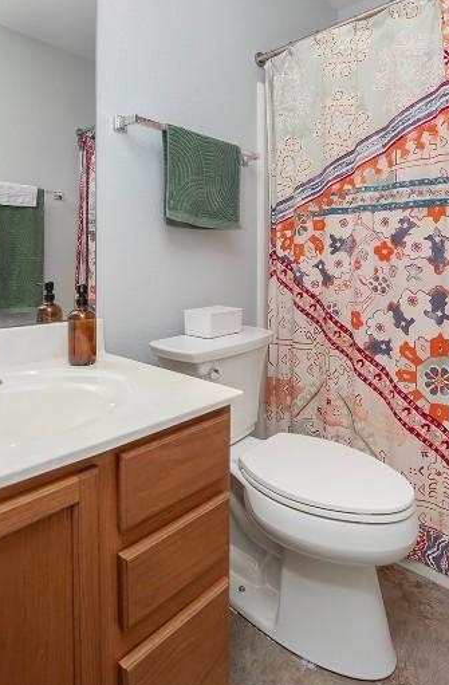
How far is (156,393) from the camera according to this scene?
3.08 ft

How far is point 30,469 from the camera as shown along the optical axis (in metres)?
0.62

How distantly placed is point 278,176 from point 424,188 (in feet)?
1.90

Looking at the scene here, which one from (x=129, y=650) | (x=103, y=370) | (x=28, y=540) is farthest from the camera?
(x=103, y=370)

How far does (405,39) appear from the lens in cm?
141

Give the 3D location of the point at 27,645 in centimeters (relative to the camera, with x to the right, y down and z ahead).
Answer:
(-28, 41, 68)

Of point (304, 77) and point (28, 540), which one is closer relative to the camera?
point (28, 540)

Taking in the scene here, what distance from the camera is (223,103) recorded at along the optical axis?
1.61 meters

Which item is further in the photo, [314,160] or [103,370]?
[314,160]

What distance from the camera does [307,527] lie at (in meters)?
1.18

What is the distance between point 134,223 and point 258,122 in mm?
829

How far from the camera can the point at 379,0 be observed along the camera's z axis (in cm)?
201

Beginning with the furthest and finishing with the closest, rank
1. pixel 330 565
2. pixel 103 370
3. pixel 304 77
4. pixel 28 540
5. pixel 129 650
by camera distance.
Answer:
pixel 304 77, pixel 330 565, pixel 103 370, pixel 129 650, pixel 28 540

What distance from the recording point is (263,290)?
6.37 feet

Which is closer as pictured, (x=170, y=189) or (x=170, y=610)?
(x=170, y=610)

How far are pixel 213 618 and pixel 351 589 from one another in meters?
0.48

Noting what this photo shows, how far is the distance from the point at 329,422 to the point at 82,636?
124 centimetres

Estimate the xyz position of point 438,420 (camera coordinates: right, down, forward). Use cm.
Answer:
(70, 24, 156)

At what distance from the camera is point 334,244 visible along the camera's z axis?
5.51ft

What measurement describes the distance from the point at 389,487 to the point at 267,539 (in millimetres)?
453

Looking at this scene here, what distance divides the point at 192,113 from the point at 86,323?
876 mm

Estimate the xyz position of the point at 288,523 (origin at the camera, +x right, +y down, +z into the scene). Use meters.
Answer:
(0.15, 0.44, 1.20)

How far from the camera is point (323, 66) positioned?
5.22ft
